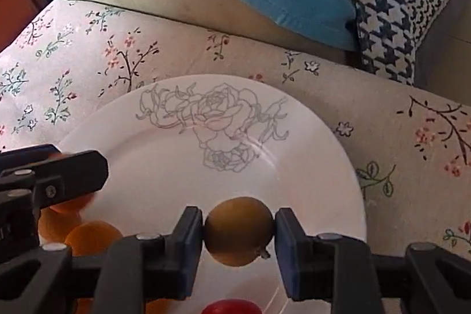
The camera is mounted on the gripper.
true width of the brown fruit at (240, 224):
0.9 in
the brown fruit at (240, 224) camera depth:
5.3 in
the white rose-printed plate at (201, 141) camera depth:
9.5 in
